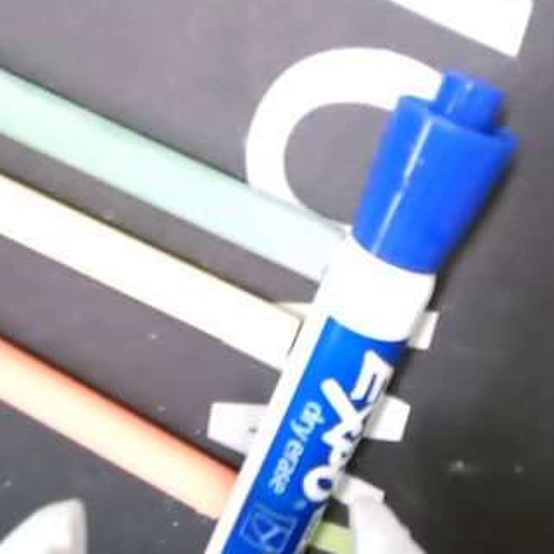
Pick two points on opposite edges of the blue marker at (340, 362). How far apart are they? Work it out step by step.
Actual size ≈ 1.6 cm
Edges: (297, 340), (386, 386)
Apparent size = √((386 - 297)² + (386 - 340)²) = 100 px
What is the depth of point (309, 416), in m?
0.099
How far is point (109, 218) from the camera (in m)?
0.112
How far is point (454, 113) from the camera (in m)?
0.083
